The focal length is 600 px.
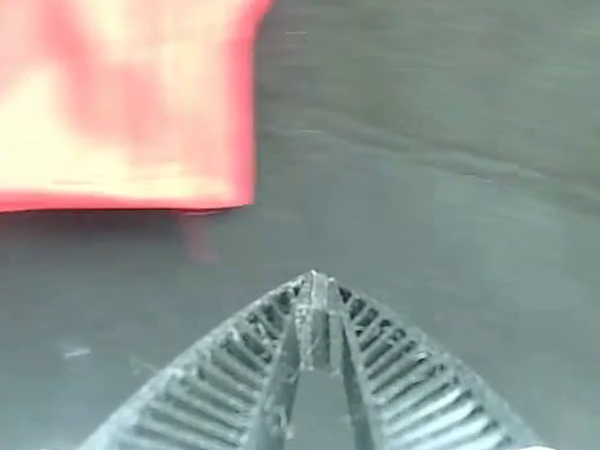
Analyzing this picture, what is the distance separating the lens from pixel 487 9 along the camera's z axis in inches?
8.62

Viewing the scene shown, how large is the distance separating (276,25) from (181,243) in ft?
0.294

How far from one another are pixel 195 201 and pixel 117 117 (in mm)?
45

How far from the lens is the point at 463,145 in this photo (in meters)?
0.218

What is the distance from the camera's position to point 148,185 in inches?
8.92

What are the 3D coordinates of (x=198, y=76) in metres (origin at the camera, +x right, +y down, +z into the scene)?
(-0.038, -0.056, 0.228)

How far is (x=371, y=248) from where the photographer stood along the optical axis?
0.723ft

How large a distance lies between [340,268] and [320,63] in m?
0.078

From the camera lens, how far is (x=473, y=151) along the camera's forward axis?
21.7 cm

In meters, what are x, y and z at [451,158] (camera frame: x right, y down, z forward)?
(0.056, -0.024, 0.218)

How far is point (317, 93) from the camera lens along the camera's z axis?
8.84 inches

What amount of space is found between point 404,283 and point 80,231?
12.2cm

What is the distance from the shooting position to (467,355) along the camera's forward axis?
0.707 ft

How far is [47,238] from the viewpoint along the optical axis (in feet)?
0.769

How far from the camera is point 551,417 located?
0.212 meters

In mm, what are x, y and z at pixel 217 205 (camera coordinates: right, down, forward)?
(-30, -7, 225)

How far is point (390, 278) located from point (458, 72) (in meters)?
0.080

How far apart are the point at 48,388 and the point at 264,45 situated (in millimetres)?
150
